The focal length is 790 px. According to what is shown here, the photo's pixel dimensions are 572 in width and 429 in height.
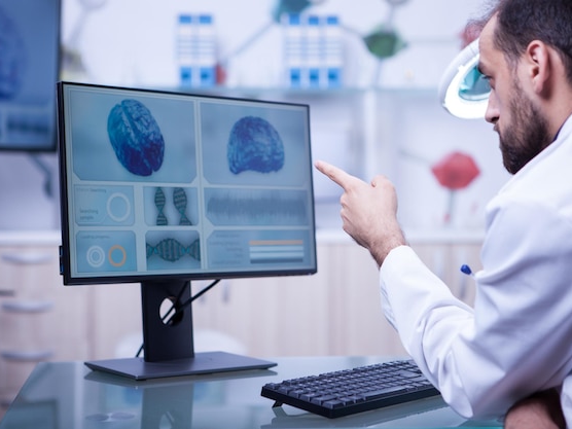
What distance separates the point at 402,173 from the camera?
3.63 meters

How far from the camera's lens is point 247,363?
4.49ft

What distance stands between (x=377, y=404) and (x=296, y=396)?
4.3 inches

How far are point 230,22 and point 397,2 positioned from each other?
0.77m

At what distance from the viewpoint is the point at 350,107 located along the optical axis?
11.8ft

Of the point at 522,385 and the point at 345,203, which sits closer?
the point at 522,385

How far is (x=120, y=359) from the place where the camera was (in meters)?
1.40

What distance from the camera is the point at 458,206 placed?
3.61m

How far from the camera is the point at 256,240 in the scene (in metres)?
1.45

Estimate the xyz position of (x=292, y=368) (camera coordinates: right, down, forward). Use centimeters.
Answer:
(1, 27, 137)

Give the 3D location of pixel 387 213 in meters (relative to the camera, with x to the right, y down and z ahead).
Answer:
(0.15, 0.00, 1.18)

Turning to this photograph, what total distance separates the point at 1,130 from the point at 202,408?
2.45 meters

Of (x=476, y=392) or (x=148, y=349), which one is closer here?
(x=476, y=392)

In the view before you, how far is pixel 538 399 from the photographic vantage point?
35.8 inches

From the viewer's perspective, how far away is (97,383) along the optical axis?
1233mm

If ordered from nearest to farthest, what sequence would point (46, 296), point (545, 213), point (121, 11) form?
point (545, 213) → point (46, 296) → point (121, 11)

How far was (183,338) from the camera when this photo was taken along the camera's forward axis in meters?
1.40

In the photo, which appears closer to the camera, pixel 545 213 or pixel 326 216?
pixel 545 213

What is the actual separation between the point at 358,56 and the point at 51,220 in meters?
1.57

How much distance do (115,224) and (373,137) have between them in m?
2.43

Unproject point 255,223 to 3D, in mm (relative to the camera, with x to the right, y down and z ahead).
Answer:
(-56, 17, 1454)

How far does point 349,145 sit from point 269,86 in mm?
465

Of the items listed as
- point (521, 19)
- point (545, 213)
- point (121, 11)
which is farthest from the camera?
point (121, 11)
